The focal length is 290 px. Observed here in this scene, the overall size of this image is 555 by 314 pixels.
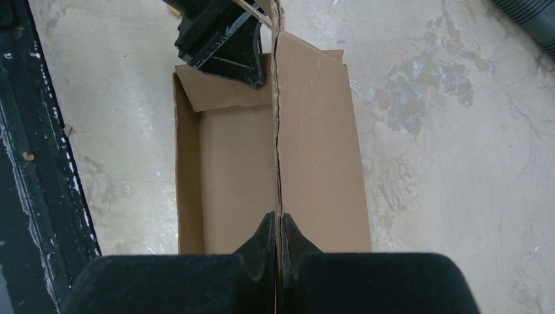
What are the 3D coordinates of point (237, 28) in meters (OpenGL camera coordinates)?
(-0.036, 0.106, -0.226)

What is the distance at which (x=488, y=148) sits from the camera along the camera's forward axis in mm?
383

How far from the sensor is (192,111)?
35.1 centimetres

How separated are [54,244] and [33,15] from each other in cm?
28.9

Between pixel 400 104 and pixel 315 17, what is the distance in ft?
0.52

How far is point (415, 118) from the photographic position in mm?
378

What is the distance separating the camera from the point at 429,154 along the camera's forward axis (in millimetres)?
379

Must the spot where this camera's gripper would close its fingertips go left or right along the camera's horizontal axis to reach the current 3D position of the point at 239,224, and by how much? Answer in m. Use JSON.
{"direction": "left", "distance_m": 0.053}

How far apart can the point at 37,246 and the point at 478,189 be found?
0.57 meters

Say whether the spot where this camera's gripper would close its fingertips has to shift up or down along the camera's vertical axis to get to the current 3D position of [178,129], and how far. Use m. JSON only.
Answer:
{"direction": "up", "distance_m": 0.063}

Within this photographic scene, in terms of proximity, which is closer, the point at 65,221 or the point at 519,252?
the point at 65,221

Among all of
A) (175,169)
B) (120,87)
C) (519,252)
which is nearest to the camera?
(175,169)

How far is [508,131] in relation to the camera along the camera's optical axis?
384 millimetres

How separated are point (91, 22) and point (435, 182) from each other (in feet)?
1.62

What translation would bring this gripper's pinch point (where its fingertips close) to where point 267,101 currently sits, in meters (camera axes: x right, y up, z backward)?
(-0.017, 0.099, -0.196)

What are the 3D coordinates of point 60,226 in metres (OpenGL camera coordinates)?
(-0.278, -0.081, -0.351)

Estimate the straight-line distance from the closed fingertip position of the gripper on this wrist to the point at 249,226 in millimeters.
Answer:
223

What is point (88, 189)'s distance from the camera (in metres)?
0.36

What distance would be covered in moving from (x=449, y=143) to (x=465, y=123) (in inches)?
1.37

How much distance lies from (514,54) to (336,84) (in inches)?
11.53

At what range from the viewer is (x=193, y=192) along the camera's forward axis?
0.35m

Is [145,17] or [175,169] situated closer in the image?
[175,169]

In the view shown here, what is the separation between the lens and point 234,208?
1.178ft

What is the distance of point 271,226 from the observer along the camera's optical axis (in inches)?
4.67

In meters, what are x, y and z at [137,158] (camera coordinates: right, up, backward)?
(-0.185, 0.003, -0.360)

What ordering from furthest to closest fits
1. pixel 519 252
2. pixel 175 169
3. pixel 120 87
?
pixel 519 252, pixel 120 87, pixel 175 169
